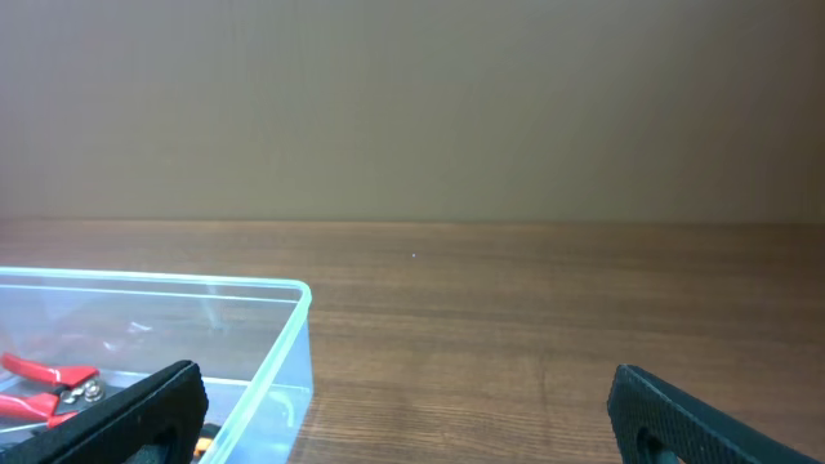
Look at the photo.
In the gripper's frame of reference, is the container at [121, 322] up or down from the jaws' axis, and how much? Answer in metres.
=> down 0.144 metres
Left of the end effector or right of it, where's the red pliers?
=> left
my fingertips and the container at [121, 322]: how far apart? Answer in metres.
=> 0.352 metres
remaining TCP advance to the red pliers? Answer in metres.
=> 0.184 metres
